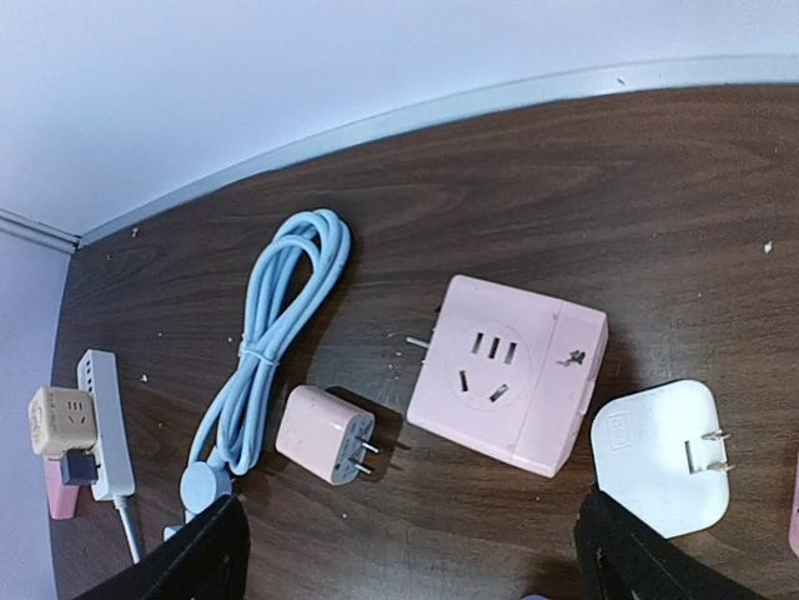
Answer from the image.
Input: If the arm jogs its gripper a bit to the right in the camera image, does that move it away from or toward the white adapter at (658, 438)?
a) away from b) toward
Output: b
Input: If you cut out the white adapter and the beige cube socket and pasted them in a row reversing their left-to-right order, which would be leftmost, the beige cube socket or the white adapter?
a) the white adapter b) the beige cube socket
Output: a
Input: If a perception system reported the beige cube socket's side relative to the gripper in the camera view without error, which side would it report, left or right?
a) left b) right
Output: a
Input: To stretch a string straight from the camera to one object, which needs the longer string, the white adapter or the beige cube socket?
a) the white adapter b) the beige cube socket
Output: b
